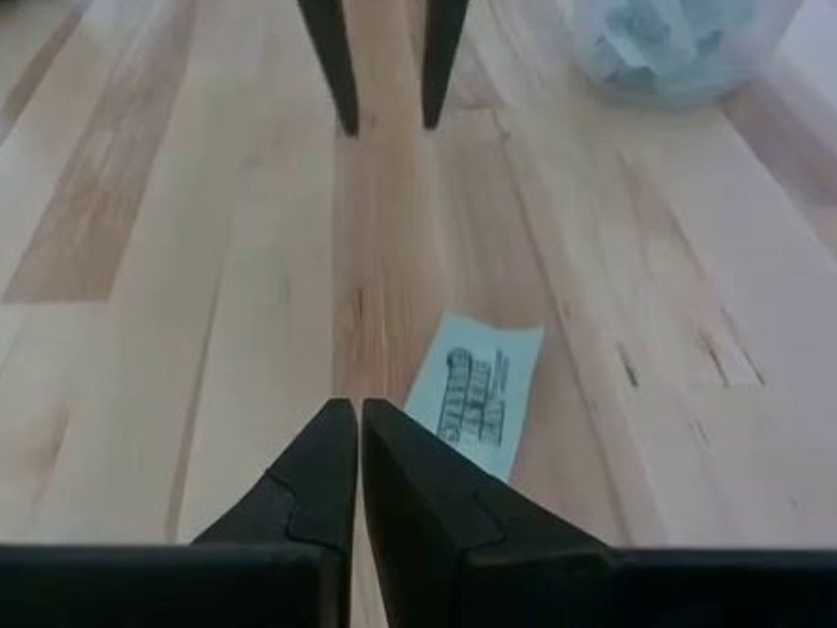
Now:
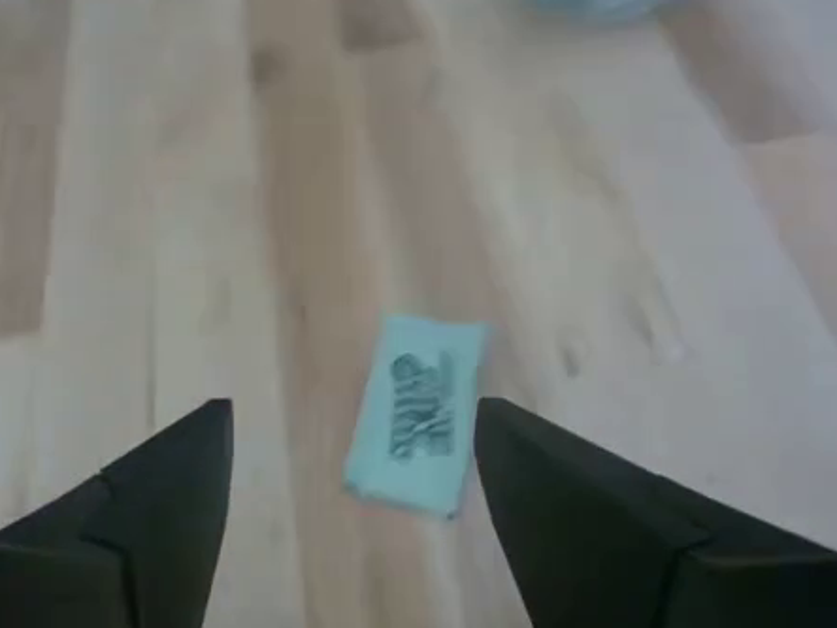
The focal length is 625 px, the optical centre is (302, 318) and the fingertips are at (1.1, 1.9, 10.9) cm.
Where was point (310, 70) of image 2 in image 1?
[393, 123]
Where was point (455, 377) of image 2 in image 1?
[509, 375]
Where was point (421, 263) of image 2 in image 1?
[483, 277]
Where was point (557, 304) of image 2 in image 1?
[619, 325]
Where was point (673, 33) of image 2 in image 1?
[735, 119]
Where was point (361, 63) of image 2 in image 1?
[440, 121]
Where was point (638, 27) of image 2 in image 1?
[703, 112]
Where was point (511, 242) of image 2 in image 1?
[575, 269]
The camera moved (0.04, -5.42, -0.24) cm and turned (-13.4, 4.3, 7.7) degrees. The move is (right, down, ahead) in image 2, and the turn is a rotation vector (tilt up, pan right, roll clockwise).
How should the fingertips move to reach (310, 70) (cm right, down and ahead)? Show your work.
In image 1: (393, 123)
Lens distortion: small
Without the rotation = (393, 123) rotated by (13.4, -4.3, -7.7) degrees = (313, -60)
Shift in y = -60 - 70 = -130 px
Pixels from centre = -60 - 318 = -378 px
Depth = (focal length * move down - pixels from centre * move ahead) / shift = (625 * (-5.42) - (-378) * (-0.24)) / (-130) = (-3387.5 - 90.72) / (-130) = -3478.22 / (-130) = 26.8 cm
Right of the camera = (x - centre x) * depth / focal length = (310 - 302) * 26.8 / 625 = 0.3 cm
Down from the camera = (y - centre y) * depth / focal length = (70 - 318) * 26.8 / 625 = -10.6 cm
From the fingertips = (right, down, depth) - fingertips = (0.3, -10.6, 26.8) - (1.1, 1.9, 10.9) = (-0.8, -12.5, 15.9) cm
Is that point where the fingertips would close? no
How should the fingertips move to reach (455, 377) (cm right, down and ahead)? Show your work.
In image 1: (509, 375)
Lens distortion: small
Without the rotation = (509, 375) rotated by (13.4, -4.3, -7.7) degrees = (456, 204)
Shift in y = 204 - 377 = -173 px
Pixels from centre = 204 - 318 = -114 px
Depth = (focal length * move down - pixels from centre * move ahead) / shift = (625 * (-5.42) - (-114) * (-0.24)) / (-173) = (-3387.5 - 27.36) / (-173) = -3414.86 / (-173) = 19.7 cm
Right of the camera = (x - centre x) * depth / focal length = (455 - 302) * 19.7 / 625 = 4.8 cm
Down from the camera = (y - centre y) * depth / focal length = (377 - 318) * 19.7 / 625 = 1.9 cm
From the fingertips = (right, down, depth) - fingertips = (4.8, 1.9, 19.7) - (1.1, 1.9, 10.9) = (3.7, 0.0, 8.8) cm
Is that point where the fingertips would close? no
